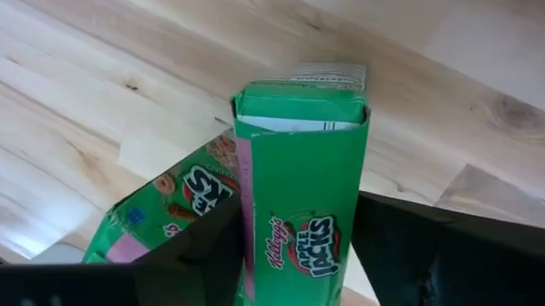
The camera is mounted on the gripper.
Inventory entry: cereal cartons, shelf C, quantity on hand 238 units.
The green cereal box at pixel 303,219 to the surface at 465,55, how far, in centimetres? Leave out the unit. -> 14.6
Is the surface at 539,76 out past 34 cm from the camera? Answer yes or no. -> no
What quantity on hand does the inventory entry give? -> The entry gives 238 units on hand.
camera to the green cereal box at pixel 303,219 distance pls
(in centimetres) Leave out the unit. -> 8.1
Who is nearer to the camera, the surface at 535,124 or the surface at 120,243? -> surface at 120,243
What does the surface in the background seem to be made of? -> Light-coloured wood
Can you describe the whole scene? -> The camera looks down at a pale wooden surface with visible grain and knots. A green Smacks box stands out in the middle between dark gripper fingers, and a second green Smacks package lies at an angle to its left. A clear, plastic-looking piece is visible on the right.
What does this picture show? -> A small green Kellogg's Smacks box is between two dark gripper fingers, with another green Smacks package behind it.
